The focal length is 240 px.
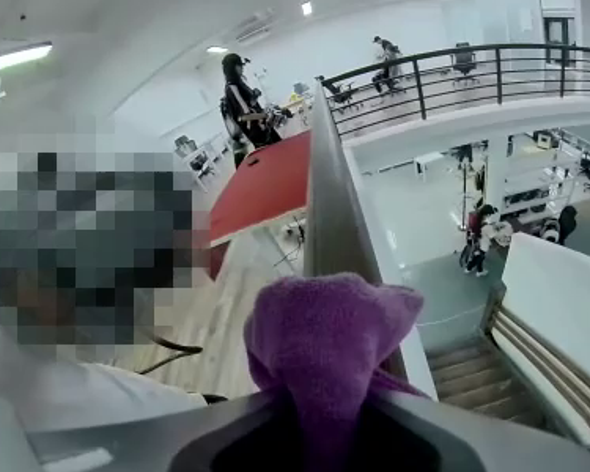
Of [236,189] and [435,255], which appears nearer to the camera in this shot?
[236,189]

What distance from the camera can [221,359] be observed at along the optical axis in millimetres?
1501

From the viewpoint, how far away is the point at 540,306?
1.48m

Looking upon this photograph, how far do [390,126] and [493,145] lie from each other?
174.5 centimetres

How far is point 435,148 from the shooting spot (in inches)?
117.19

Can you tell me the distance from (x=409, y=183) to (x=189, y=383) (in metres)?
7.43

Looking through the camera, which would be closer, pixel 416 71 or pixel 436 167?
pixel 416 71

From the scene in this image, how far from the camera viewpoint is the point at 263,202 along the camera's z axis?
109.2 centimetres

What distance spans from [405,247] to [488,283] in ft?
6.46

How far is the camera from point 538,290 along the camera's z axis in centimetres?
149.9

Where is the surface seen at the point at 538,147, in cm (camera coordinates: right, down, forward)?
(686.2, -292.9, 462.8)

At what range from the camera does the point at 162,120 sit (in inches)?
208.76

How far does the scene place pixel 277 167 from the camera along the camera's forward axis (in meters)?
1.39

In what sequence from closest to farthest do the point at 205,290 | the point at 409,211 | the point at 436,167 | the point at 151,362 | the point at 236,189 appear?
the point at 236,189 < the point at 151,362 < the point at 205,290 < the point at 409,211 < the point at 436,167

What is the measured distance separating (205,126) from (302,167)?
6.64 m

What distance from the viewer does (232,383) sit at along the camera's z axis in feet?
4.33

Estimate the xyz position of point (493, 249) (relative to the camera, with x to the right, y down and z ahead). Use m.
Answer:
(3.890, 0.155, 3.712)

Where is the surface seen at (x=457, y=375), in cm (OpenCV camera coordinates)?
(199.6, 171.9, 220.4)

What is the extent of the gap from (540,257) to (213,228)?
8.524ft

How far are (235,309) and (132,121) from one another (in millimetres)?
5052

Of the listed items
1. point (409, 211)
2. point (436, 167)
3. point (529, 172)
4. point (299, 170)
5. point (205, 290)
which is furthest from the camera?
point (436, 167)

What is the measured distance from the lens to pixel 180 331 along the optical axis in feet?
6.29

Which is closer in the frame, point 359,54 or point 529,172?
point 529,172
